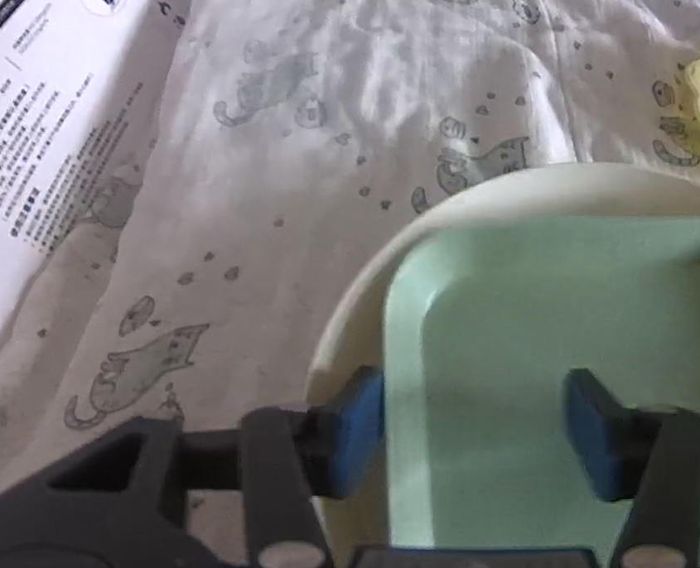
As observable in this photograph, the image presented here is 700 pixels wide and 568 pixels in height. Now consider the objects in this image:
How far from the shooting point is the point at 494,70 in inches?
9.92

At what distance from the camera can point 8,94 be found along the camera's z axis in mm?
250

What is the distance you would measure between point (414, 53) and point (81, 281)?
6.98 inches

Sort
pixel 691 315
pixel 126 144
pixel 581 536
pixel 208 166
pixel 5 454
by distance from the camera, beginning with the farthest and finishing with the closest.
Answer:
pixel 126 144, pixel 208 166, pixel 5 454, pixel 691 315, pixel 581 536

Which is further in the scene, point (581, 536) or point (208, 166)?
point (208, 166)

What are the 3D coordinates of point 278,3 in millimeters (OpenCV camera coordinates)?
(-41, -141, 291)

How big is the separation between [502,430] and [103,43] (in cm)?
27.3

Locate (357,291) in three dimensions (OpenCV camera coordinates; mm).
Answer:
(2, 2, 186)

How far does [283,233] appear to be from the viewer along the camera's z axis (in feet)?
0.740

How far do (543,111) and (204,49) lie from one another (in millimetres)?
162

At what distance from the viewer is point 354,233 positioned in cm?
22.1

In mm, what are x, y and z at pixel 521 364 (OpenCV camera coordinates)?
(51, 25, 179)

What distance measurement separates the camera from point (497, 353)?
0.597 ft

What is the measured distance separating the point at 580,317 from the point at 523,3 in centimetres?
17.5

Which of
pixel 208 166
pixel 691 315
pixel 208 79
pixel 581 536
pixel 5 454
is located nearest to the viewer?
pixel 581 536

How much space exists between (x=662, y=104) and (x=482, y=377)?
0.153 meters

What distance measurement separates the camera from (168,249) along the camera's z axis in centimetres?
22.9

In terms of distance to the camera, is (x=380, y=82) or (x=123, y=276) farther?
(x=380, y=82)

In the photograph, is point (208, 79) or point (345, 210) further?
point (208, 79)

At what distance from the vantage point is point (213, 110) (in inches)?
10.14

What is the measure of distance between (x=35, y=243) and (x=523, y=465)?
0.221 m

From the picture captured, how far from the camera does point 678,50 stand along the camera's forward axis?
9.81 inches

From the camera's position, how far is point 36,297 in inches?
9.53
